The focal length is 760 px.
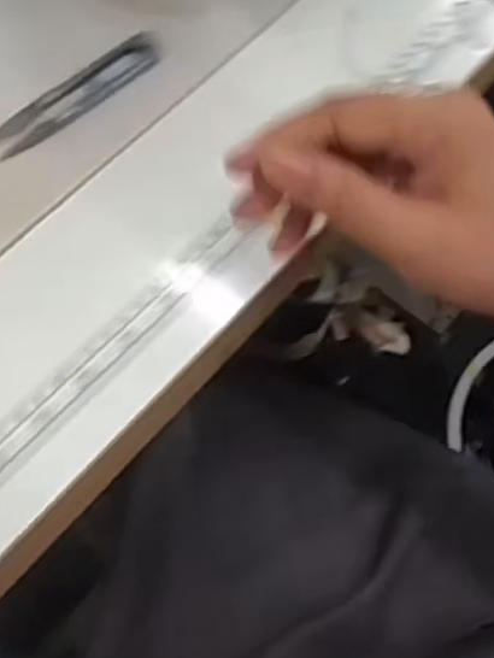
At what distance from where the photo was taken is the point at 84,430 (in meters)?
0.34

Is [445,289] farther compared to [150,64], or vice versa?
[150,64]

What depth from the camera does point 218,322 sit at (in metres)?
0.35

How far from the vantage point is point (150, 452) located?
478mm

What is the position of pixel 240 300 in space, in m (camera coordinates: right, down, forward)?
(-0.002, -0.014, 0.353)

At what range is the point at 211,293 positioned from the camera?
35.6 cm

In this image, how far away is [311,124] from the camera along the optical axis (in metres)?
0.26

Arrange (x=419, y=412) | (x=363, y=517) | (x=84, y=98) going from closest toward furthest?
(x=84, y=98) < (x=363, y=517) < (x=419, y=412)

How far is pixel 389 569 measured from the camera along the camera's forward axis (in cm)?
44.4

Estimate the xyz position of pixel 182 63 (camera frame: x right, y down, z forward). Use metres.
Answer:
(-0.035, -0.151, 0.424)

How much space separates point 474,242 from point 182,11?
244 mm

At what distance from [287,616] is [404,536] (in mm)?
80

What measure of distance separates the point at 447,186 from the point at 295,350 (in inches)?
10.76

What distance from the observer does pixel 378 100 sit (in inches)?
9.99

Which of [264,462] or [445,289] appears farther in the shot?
[264,462]

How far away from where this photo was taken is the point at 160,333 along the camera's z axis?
35.2cm

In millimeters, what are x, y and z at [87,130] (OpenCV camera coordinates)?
(-83, -106, 405)

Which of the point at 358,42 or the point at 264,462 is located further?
the point at 264,462

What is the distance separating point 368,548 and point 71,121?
29.3cm

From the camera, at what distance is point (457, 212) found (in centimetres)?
25.5

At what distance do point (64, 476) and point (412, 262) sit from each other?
6.70 inches

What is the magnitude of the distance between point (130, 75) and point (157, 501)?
9.78 inches

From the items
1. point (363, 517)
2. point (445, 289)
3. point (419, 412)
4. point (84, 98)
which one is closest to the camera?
point (445, 289)
